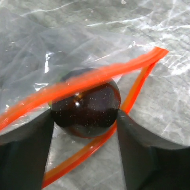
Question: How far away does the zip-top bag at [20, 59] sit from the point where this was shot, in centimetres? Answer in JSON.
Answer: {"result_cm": 19.5}

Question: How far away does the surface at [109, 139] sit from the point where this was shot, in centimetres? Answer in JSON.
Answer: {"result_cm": 17.3}

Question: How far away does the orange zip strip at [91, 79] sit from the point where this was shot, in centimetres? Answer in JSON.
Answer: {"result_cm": 13.2}

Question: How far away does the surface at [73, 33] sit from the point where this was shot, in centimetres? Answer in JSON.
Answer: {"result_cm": 20.4}

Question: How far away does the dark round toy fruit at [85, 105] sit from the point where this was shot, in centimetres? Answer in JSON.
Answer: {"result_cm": 12.6}

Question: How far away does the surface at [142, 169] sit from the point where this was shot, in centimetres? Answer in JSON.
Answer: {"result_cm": 6.6}

